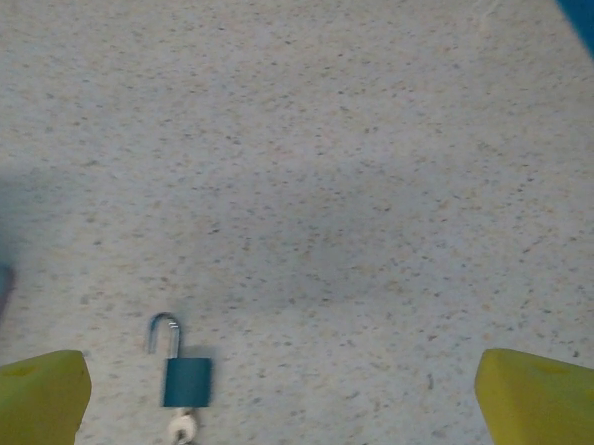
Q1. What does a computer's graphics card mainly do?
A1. It produces the images that are shown on the screen.

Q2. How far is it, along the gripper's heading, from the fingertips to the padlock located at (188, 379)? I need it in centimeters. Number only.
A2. 7.8

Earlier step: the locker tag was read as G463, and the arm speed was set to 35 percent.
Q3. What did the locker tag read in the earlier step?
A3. The locker tag read G463.

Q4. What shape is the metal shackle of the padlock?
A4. The shackle is a curved hook, like an upside-down U.

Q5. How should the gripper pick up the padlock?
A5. Grip it gently by the sides of its body, so the loose shackle doesn't swing into the fingers.

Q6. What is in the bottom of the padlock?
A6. A key

